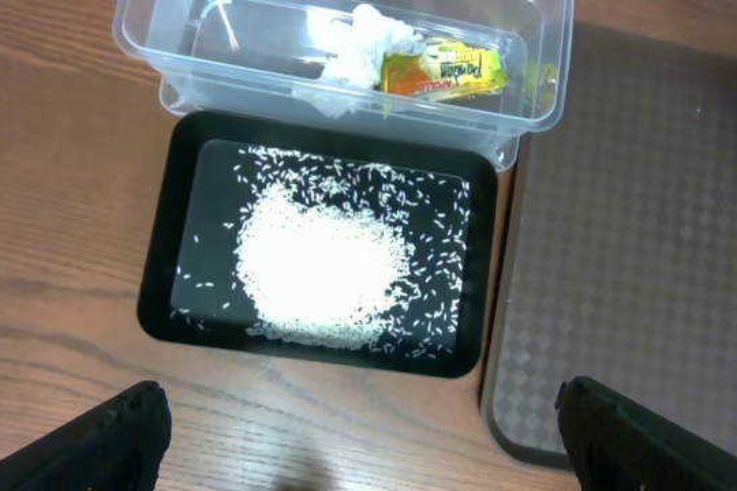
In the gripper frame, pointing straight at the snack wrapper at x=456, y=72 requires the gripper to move up.
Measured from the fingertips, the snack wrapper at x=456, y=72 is 37.4 centimetres away.
